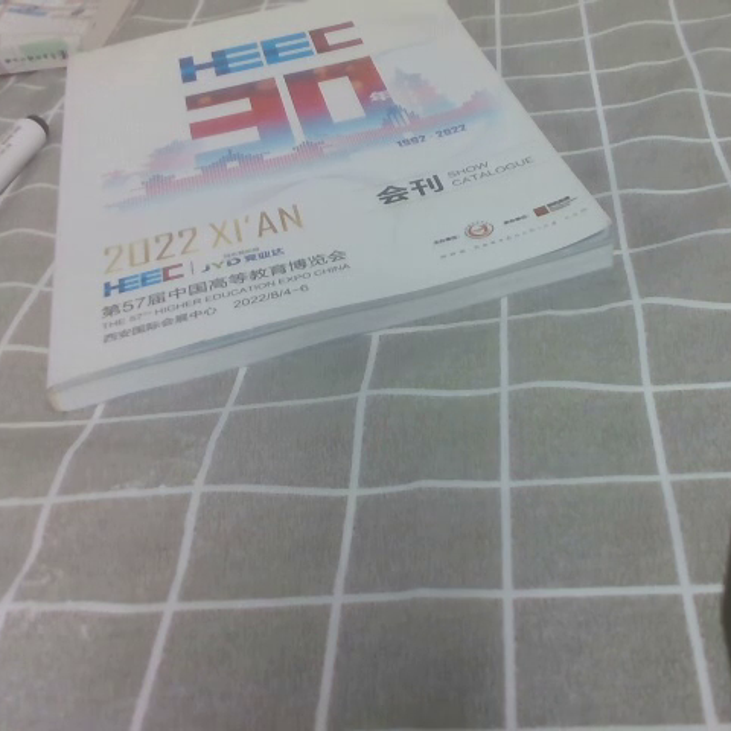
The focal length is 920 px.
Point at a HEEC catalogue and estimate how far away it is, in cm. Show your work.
Location: (311, 183)
Edges: (56, 237), (529, 114)
Size in the image = sqrt((529 - 56)^2 + (237 - 114)^2) = 489 px
Real size: about 20.2 cm
Depth = focal length * real size / size in the image = 920 * 20.2 / 489 = 38.0 cm
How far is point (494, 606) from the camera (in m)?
0.24
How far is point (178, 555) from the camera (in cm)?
26.4
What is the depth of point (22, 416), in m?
0.32
